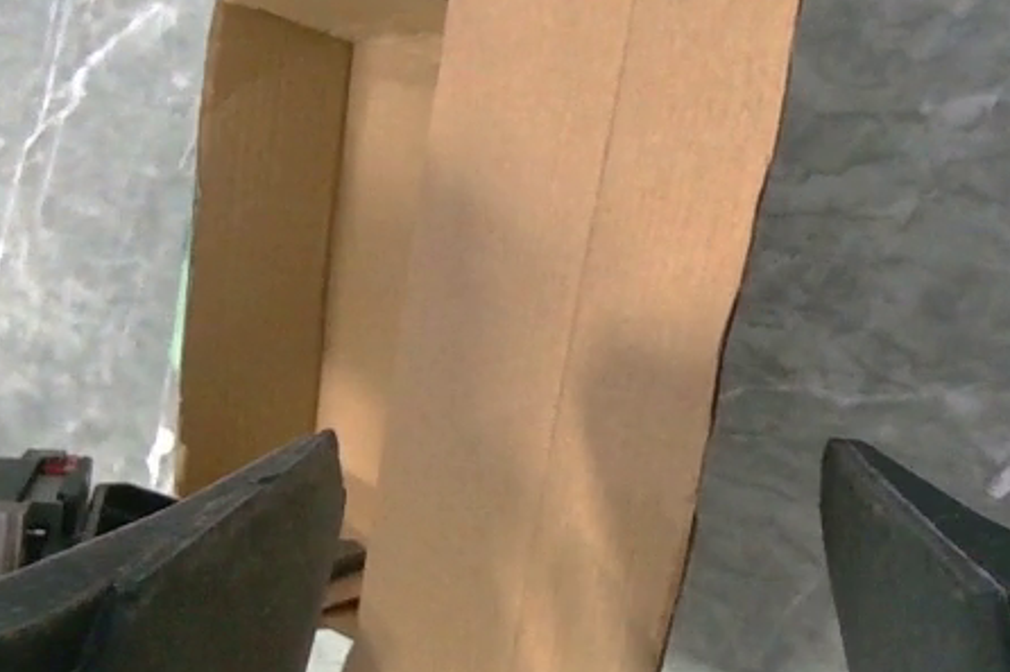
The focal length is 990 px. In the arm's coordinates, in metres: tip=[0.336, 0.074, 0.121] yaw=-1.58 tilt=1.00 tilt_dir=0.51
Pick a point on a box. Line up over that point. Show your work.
Box: pixel (365, 283)
Where the gripper would land: (875, 396)
Offset right in the picture ≈ -0.183 m
Offset up in the picture ≈ 0.026 m
Picture right, in the arm's axes = (cos(yaw), sin(yaw)) = (cos(-1.58), sin(-1.58)) = (-0.009, -1.000)
Picture up, in the arm's axes = (-sin(yaw), cos(yaw)) = (1.000, -0.009)
Move = offset right × picture right + offset up × picture up = -0.183 × (-0.009, -1.000) + 0.026 × (1.000, -0.009) = (0.028, 0.183) m
New position = tip + move = (0.336, 0.074) + (0.028, 0.183) = (0.364, 0.257) m
Length of the move = √(0.028² + 0.183²) = 0.185 m
Lined up already (within 0.02 m)? 0.185 ≥ 0.02, so no
